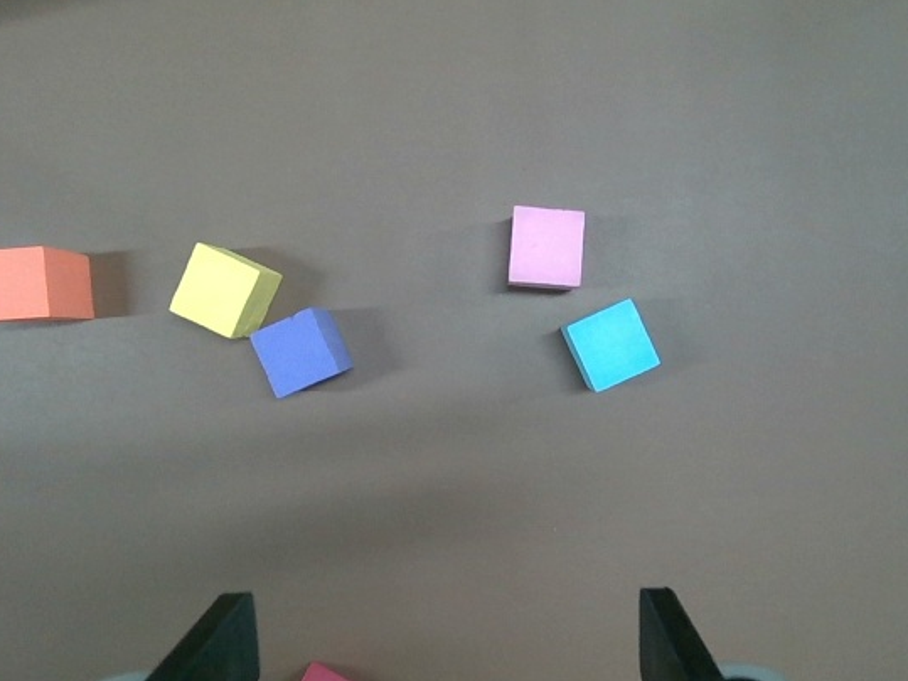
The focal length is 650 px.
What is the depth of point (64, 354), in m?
0.61
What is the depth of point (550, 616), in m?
0.61
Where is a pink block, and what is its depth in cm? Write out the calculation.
Pixel: (546, 235)
Edges: (543, 288), (550, 209)
Apparent size = sqrt((550 - 543)^2 + (288 - 209)^2) = 79 px
Real size ≈ 6.5 cm
Depth = focal length * real size / apparent size = 650 * 6.5 / 79 = 53.5 cm
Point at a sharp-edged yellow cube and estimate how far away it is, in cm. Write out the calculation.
Pixel: (224, 294)
Edges: (184, 274), (267, 311)
Apparent size = sqrt((267 - 184)^2 + (311 - 274)^2) = 91 px
Real size ≈ 7.5 cm
Depth = focal length * real size / apparent size = 650 * 7.5 / 91 = 53.6 cm
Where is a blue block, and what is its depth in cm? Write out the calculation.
Pixel: (610, 344)
Edges: (577, 361), (646, 330)
Apparent size = sqrt((646 - 577)^2 + (361 - 330)^2) = 76 px
Real size ≈ 6.2 cm
Depth = focal length * real size / apparent size = 650 * 6.2 / 76 = 53.0 cm
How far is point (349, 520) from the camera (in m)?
0.61
